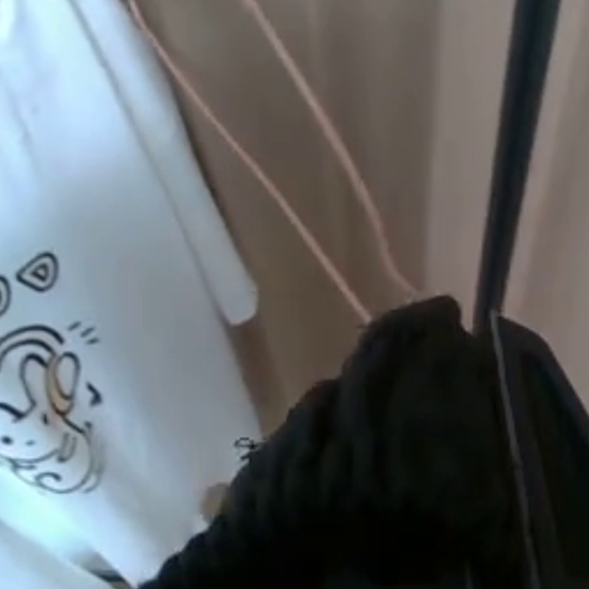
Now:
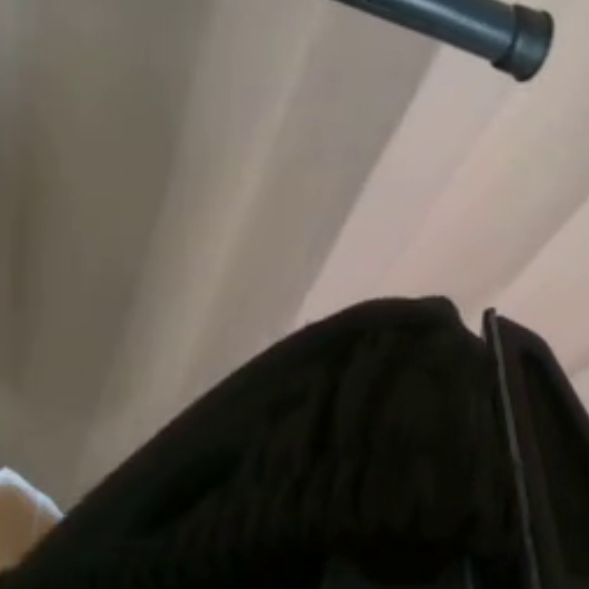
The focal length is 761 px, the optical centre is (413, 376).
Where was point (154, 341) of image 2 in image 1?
out of view
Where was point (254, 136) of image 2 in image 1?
out of view
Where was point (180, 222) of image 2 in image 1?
out of view
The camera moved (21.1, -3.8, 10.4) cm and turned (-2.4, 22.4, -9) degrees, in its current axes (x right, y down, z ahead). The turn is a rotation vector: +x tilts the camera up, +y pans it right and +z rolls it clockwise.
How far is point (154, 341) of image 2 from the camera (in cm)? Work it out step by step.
In image 1: out of view, so can't triangulate
Depth by eye ≈ 84.8 cm
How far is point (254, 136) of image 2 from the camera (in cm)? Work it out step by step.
In image 1: out of view, so can't triangulate
Depth by eye ≈ 59.5 cm
